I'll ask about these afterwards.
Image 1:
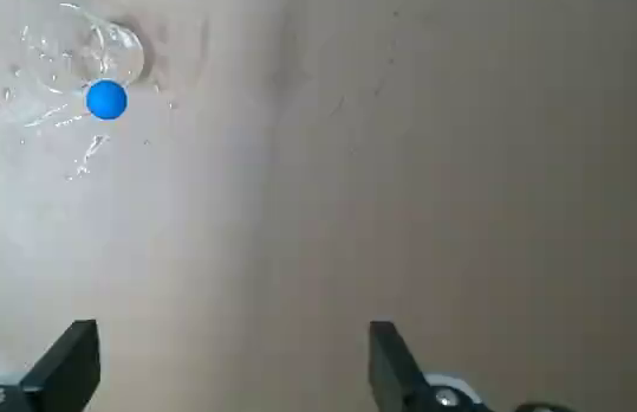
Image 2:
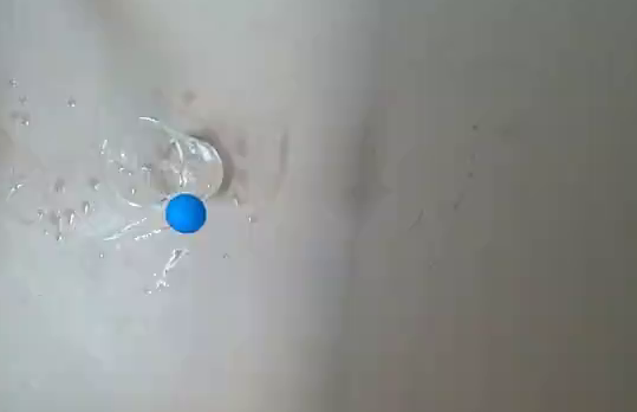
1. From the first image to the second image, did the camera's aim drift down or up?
up
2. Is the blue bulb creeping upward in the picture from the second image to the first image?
yes
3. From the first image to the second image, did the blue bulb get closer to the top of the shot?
no
